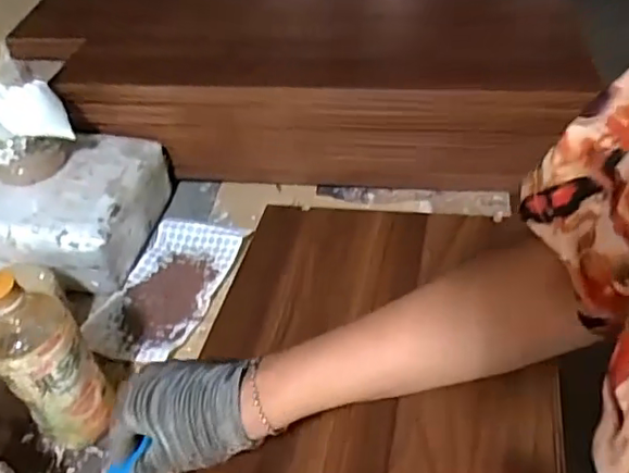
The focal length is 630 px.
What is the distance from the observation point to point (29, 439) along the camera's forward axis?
687 mm

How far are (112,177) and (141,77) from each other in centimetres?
17.5

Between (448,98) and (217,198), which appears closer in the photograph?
(448,98)

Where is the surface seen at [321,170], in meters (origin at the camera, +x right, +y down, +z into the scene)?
(0.010, -0.099, 0.913)

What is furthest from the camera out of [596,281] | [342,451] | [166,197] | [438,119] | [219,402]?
[166,197]

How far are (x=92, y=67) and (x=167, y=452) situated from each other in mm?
658

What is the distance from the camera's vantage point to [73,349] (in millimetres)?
596

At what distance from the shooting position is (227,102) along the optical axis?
2.814 ft

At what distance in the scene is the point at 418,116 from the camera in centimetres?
81.5

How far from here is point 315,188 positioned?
934 millimetres

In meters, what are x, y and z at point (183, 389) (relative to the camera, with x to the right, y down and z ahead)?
(-0.094, 0.108, 0.471)

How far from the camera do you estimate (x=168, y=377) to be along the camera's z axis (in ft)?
1.598

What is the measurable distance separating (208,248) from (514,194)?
0.425m

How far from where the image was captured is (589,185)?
36.3 cm

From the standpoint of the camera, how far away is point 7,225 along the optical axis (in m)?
0.784

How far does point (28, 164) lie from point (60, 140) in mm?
50

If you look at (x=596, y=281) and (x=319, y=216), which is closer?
(x=596, y=281)

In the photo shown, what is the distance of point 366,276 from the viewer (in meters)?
0.681

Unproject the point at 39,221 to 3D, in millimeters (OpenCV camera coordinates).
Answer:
(-336, -22, 791)

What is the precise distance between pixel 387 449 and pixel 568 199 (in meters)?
0.272

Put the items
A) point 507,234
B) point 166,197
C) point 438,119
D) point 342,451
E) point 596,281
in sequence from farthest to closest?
point 166,197 > point 438,119 > point 507,234 > point 342,451 > point 596,281

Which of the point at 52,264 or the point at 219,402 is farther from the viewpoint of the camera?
the point at 52,264

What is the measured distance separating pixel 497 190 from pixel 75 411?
58.3 centimetres
